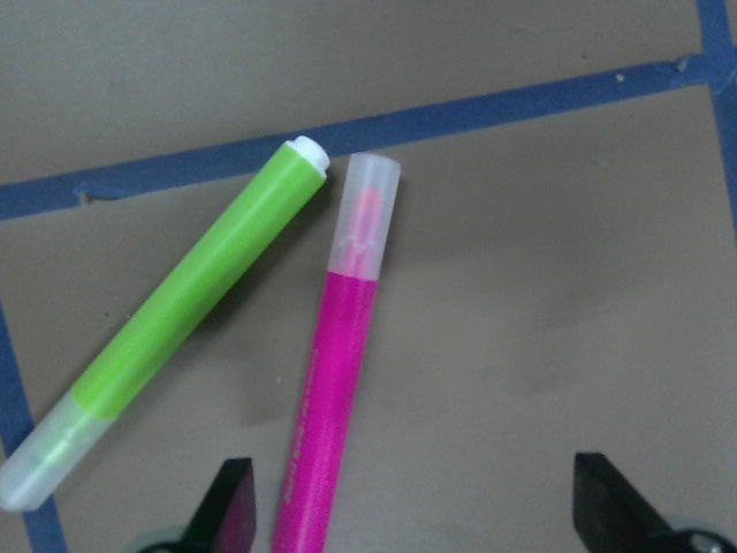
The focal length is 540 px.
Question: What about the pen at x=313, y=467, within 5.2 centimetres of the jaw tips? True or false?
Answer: True

